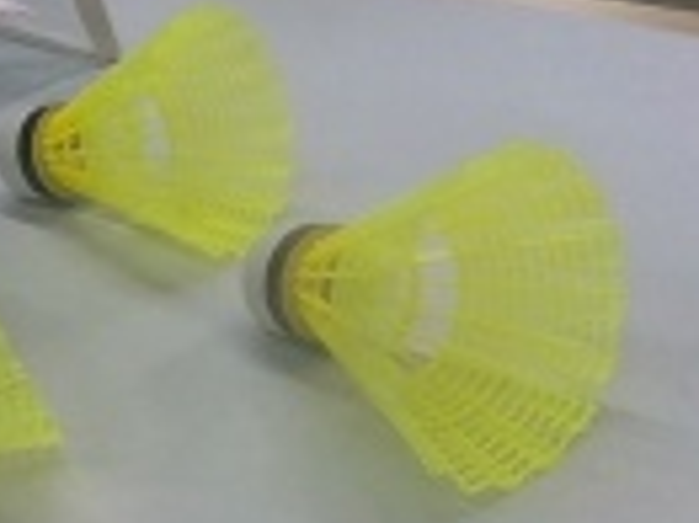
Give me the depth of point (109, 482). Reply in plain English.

Approximately 0.223 m.

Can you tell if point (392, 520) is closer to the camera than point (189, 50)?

yes

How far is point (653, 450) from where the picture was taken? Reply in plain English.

About 0.232 m from the camera.

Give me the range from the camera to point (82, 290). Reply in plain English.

About 0.289 m.

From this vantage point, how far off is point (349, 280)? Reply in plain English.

Close to 0.245 m.

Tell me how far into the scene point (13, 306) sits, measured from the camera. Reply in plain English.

Roughly 0.283 m.

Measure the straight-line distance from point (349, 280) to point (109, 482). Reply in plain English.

I'd say 0.065 m.

